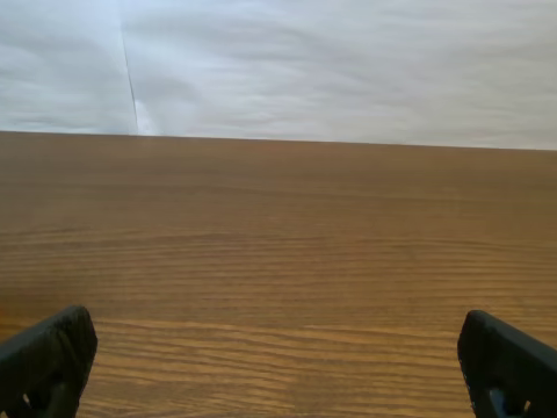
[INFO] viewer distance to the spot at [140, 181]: 0.505 m
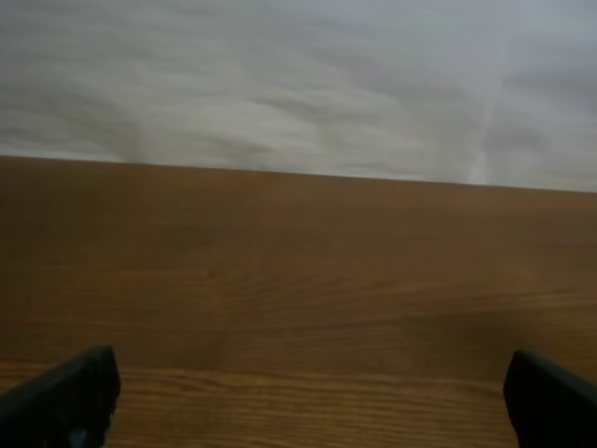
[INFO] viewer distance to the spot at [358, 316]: 0.368 m
